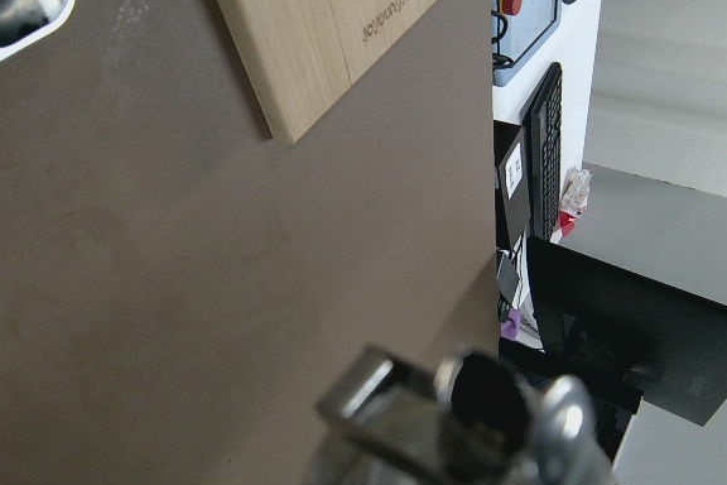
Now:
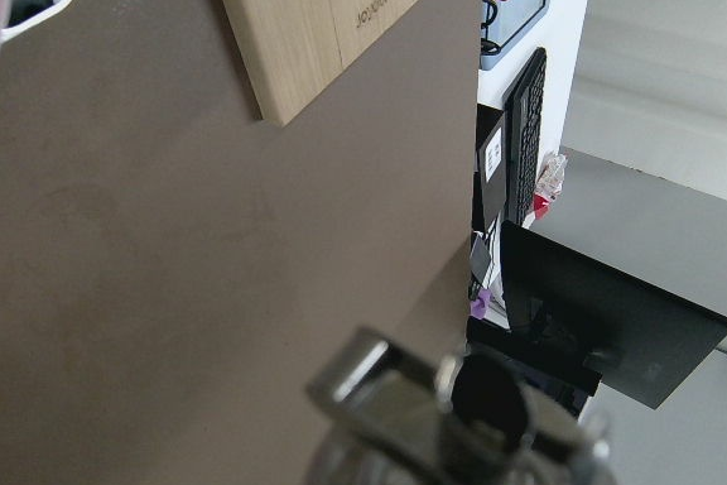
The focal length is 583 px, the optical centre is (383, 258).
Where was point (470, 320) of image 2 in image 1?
[501, 341]
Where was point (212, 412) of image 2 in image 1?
[237, 442]
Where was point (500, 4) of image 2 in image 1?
[510, 18]
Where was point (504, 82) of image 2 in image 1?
[520, 98]
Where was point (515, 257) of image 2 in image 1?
[542, 271]
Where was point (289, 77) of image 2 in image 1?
[296, 93]
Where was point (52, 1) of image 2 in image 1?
[47, 20]
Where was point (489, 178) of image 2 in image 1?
[511, 195]
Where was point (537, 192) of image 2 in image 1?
[562, 209]
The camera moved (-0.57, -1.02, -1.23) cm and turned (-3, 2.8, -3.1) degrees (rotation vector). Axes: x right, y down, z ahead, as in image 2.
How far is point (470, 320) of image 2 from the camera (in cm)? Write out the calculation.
Match in image 1: (501, 341)
Lens distortion: small
Without the rotation = (501, 341) rotated by (3, -2.8, 3.1) degrees = (467, 315)
Shift in y = 315 - 320 = -5 px, too small to triangulate
Estimated depth ≈ 103.9 cm
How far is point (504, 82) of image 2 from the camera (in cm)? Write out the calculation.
Match in image 1: (520, 98)
Lens distortion: small
Without the rotation = (520, 98) rotated by (3, -2.8, 3.1) degrees = (501, 74)
Shift in y = 74 - 82 = -8 px, too small to triangulate
Estimated depth ≈ 98.6 cm
